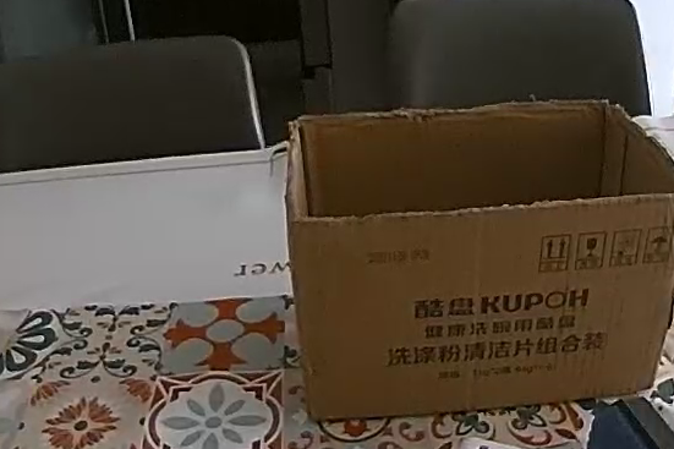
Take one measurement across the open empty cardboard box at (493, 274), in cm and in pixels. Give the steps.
Physical size: about 20.3 cm
Opposite edges: (483, 106), (502, 409)
Size in the image = sqrt((502 - 483)^2 + (409 - 106)^2) = 304 px
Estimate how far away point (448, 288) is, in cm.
41.4
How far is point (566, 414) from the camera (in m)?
0.451
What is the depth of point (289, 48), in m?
3.526
